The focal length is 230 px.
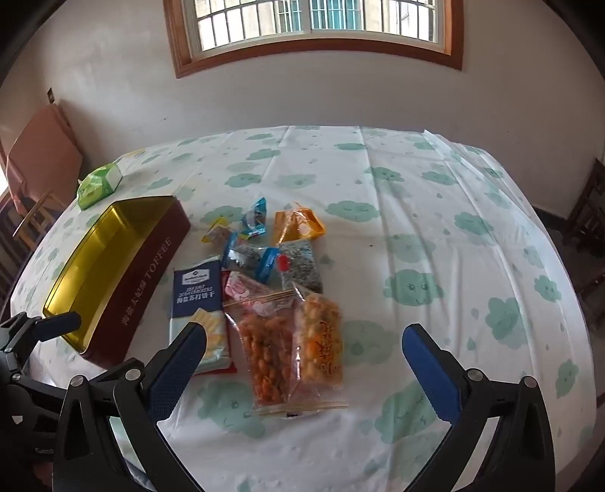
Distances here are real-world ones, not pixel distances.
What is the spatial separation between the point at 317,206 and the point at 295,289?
0.511 ft

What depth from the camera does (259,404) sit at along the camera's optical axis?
14.8cm

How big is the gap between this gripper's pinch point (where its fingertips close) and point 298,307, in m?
0.051

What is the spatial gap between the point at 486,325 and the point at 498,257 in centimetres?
11.1

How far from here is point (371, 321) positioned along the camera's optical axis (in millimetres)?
200

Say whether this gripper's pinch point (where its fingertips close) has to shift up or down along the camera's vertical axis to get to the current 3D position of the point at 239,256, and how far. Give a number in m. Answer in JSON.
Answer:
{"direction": "up", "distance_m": 0.037}

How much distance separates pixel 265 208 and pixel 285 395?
21.2 centimetres

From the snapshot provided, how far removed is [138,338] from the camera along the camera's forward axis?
0.197m

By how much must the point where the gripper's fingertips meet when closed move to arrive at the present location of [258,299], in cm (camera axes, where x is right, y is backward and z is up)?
(-3.8, -5.8, 0.1)

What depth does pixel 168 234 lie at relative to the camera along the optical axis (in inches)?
10.15

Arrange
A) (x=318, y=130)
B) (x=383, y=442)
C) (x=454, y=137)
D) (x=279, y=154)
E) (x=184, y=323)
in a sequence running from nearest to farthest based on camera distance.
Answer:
(x=383, y=442) < (x=184, y=323) < (x=279, y=154) < (x=318, y=130) < (x=454, y=137)

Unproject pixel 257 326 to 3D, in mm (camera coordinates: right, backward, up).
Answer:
(-35, -171, -53)

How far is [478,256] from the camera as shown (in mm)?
234

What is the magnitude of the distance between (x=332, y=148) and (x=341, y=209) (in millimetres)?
202

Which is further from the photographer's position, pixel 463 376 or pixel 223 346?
pixel 223 346

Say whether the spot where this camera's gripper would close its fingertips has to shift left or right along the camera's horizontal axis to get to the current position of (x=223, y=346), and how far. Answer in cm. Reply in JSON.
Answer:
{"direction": "left", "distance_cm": 6.3}

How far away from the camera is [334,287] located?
0.744ft

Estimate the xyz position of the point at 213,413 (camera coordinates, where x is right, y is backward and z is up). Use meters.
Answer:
(-0.075, -0.152, -0.131)

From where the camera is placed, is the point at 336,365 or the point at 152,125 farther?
the point at 152,125

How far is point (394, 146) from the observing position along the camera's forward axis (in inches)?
17.04

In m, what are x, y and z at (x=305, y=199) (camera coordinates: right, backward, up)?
(0.003, -0.322, 0.081)

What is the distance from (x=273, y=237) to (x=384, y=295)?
0.140 metres

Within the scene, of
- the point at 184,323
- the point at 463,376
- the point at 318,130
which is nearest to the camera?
the point at 463,376

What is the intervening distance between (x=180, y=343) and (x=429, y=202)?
347 millimetres

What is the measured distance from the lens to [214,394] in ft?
0.536

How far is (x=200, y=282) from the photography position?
0.674 feet

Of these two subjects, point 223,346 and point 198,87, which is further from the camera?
point 198,87
